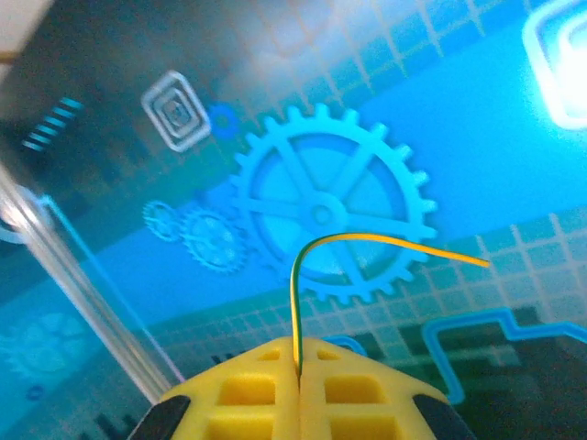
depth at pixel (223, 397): 2.7 inches
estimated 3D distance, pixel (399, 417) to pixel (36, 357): 33.9 inches
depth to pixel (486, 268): 16.7 inches
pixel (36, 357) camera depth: 27.5 inches
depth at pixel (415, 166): 16.0 inches
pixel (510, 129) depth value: 13.9 inches
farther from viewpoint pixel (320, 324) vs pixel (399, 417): Pixel (320, 324)
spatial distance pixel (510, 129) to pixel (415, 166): 3.8 inches
